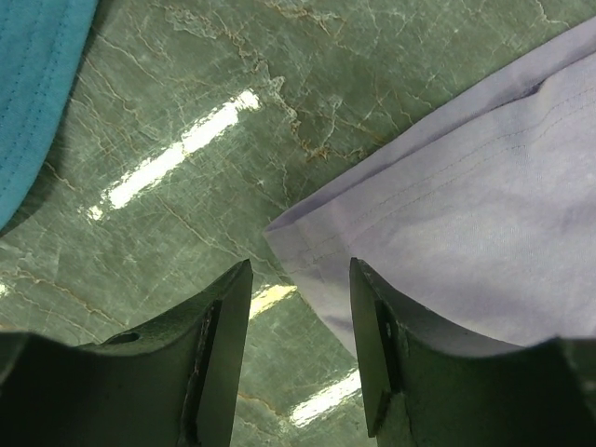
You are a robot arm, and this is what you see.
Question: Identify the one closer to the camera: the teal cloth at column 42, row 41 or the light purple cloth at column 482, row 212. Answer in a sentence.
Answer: Out of the teal cloth at column 42, row 41 and the light purple cloth at column 482, row 212, closest to the camera is the teal cloth.

